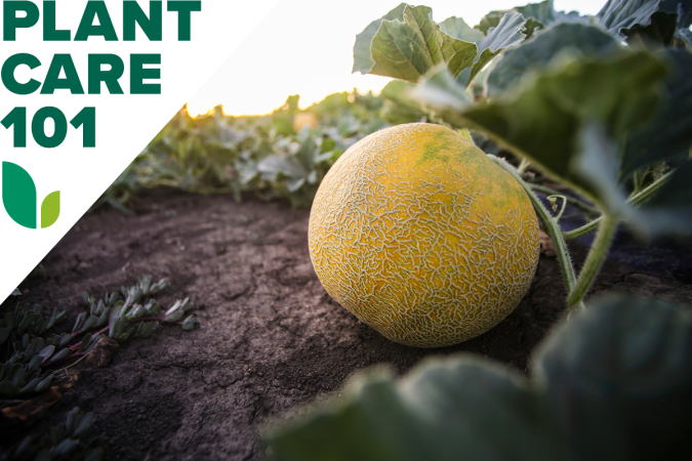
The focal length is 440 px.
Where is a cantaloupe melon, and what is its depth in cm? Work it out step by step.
Pixel: (423, 236)
Endpoints: (327, 174), (520, 297)
Size in the image = sqrt((520 - 327)^2 + (297 - 174)^2) = 229 px
Physical size ≈ 17.2 cm
Depth = focal length * physical size / size in the image = 440 * 17.2 / 229 = 33.0 cm
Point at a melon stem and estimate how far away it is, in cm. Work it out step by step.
Pixel: (547, 228)
Endpoints: (492, 155), (582, 306)
Size in the image = sqrt((582 - 492)^2 + (306 - 155)^2) = 176 px
Physical size ≈ 13.0 cm
Depth = focal length * physical size / size in the image = 440 * 13.0 / 176 = 32.5 cm
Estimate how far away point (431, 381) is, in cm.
17.5
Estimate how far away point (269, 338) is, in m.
0.402
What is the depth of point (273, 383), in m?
0.351
